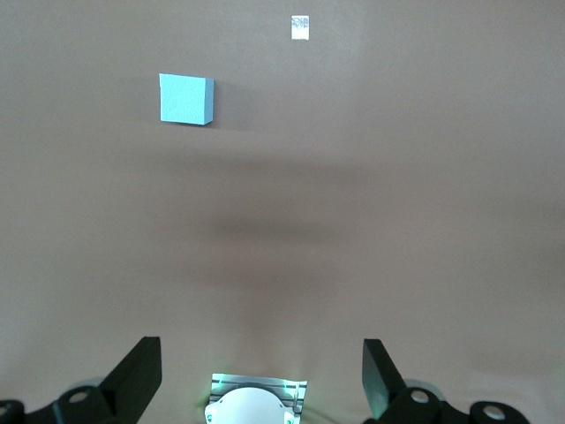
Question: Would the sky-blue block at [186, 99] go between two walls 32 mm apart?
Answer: no

